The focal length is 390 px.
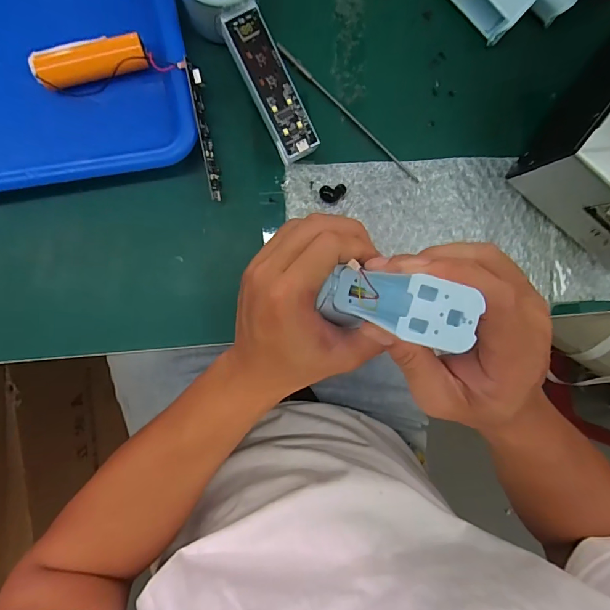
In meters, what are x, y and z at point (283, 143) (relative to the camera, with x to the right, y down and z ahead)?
(-0.015, -0.112, 0.274)

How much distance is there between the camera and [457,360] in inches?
8.21

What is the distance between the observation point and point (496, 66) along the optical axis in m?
0.301

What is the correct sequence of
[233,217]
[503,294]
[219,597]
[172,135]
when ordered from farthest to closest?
[233,217] > [172,135] > [219,597] > [503,294]

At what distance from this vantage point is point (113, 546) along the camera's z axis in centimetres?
27.1

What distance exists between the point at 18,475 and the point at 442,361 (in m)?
0.680

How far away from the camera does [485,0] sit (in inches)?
11.89

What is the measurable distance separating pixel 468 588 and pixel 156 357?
35.5cm

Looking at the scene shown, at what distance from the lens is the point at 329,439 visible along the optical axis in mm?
360

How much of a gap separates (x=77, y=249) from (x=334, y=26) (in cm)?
25.9

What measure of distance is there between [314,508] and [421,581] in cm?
8.4

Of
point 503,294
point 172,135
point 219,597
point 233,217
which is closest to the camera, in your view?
point 503,294

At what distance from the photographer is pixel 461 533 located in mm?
304

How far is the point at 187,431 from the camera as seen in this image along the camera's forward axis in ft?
0.900

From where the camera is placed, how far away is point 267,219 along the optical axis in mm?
305

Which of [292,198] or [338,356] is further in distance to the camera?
[292,198]

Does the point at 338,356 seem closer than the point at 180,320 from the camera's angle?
Yes

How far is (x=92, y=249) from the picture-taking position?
0.992ft

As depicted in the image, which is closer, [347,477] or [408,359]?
[408,359]

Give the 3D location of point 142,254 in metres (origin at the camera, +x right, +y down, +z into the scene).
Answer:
(-0.125, -0.039, 0.303)

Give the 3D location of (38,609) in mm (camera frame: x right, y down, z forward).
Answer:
(-172, 196, 254)

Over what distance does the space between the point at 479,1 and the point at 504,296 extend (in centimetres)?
25.8
